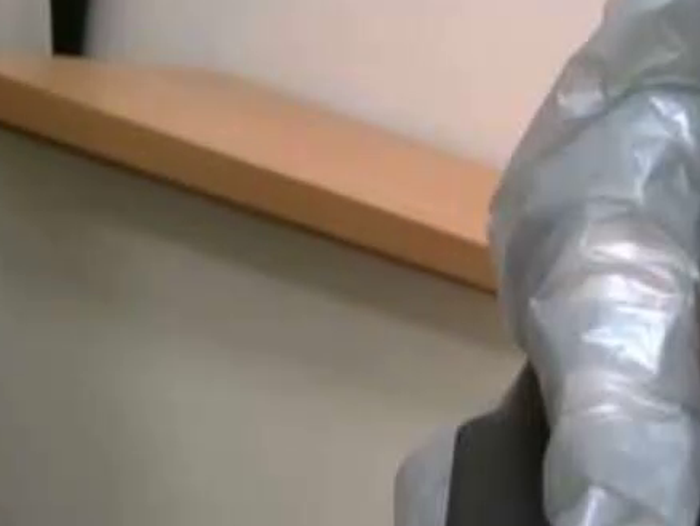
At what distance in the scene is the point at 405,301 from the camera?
1.037ft

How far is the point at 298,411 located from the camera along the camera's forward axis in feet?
1.081

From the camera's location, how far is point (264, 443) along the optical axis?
1.093ft

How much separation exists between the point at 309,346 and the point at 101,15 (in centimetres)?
40.6

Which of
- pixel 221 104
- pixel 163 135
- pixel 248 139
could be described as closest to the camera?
pixel 163 135

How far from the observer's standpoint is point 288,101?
62.3cm

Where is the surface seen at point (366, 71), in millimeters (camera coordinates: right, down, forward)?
(16, -111, 638)

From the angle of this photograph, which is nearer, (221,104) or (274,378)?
(274,378)

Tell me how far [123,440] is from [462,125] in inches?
14.56

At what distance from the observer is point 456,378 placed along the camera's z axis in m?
0.318

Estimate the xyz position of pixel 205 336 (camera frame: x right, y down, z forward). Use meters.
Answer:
(-0.055, 0.023, 0.330)

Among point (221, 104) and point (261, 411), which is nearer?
point (261, 411)

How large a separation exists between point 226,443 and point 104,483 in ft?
0.171

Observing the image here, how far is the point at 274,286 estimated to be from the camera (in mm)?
323

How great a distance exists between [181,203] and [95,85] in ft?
0.212

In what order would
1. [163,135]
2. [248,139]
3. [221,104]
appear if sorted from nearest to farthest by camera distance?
1. [163,135]
2. [248,139]
3. [221,104]

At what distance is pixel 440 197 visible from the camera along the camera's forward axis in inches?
15.12

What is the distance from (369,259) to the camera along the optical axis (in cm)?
31.6

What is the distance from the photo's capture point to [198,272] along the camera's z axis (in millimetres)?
326

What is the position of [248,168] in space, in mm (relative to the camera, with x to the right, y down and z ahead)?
(-34, -25, 301)

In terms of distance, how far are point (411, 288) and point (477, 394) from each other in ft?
0.139

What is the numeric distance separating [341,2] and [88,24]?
0.619 feet

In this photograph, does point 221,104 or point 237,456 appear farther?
point 221,104
